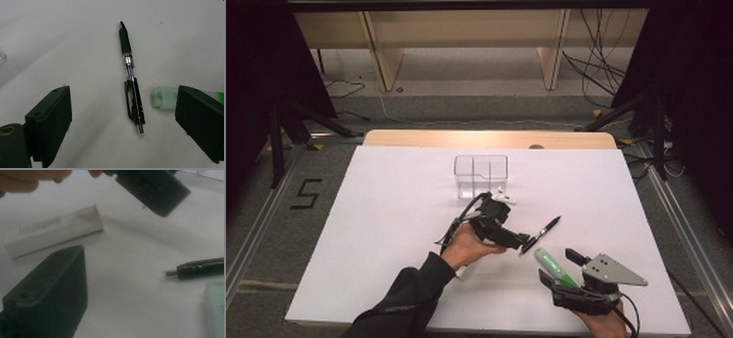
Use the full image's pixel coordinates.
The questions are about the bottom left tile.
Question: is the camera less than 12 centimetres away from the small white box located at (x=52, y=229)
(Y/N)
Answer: N.

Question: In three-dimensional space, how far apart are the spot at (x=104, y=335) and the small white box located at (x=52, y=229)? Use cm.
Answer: 11.5

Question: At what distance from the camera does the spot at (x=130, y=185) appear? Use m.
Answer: 0.155

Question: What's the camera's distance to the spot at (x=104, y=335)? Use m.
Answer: 0.188

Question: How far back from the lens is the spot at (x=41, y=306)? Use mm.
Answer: 71

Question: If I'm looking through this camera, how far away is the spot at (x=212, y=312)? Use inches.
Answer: 6.6

